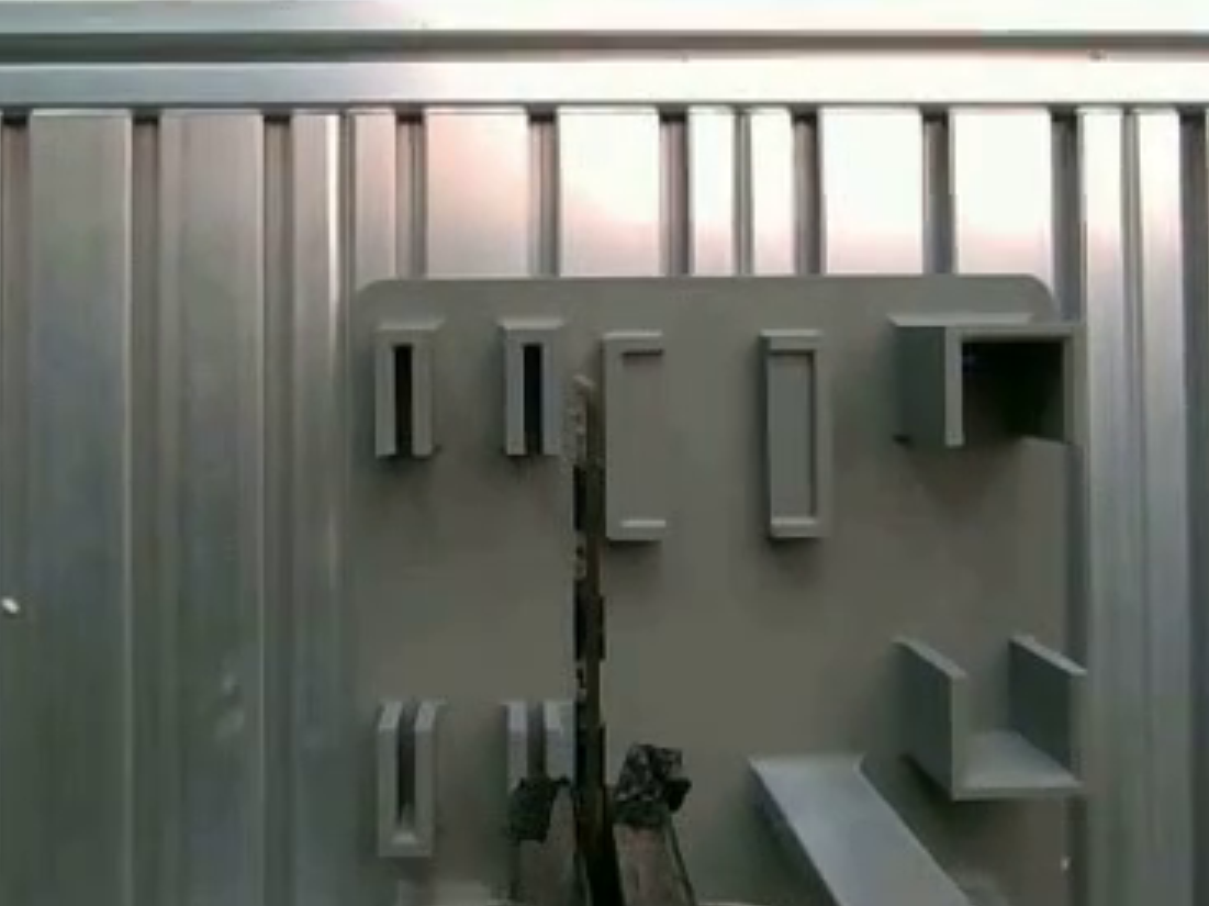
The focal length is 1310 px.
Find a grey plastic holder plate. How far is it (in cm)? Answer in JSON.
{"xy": [788, 538], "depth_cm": 38.3}
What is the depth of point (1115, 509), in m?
0.388
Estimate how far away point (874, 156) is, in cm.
39.4
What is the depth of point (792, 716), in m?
0.381
